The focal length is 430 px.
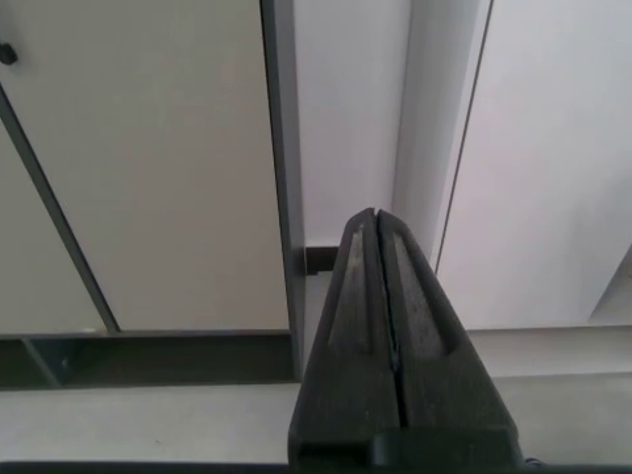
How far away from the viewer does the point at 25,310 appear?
48.2 centimetres

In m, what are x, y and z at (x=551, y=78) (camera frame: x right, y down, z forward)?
(0.186, -0.126, 0.329)

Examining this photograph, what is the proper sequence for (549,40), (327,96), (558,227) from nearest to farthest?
(549,40) → (558,227) → (327,96)

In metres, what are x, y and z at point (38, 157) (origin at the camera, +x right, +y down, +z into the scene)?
(-0.230, -0.066, 0.370)

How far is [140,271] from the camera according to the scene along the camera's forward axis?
17.84 inches

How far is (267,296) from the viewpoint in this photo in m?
0.479

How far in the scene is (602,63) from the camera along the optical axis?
0.322 m

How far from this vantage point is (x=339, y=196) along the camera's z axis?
0.679m

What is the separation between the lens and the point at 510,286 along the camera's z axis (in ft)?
1.566

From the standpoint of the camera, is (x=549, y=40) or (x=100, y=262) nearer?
(x=549, y=40)

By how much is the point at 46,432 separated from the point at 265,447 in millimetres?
274

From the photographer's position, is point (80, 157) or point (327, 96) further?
point (327, 96)

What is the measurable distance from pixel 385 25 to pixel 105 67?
337 millimetres

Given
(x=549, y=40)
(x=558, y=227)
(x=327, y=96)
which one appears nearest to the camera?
(x=549, y=40)

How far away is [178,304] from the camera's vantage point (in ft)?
1.592

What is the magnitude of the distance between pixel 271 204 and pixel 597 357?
1.719 ft

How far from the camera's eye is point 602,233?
16.93 inches

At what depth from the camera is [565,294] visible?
487mm

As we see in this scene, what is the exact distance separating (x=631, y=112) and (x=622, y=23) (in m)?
0.080

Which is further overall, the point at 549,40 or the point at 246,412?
the point at 246,412

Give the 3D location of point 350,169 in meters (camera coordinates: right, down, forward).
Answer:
(0.054, -0.102, 0.648)

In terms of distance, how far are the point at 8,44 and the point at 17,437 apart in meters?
0.473

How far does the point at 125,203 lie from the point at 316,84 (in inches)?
11.69
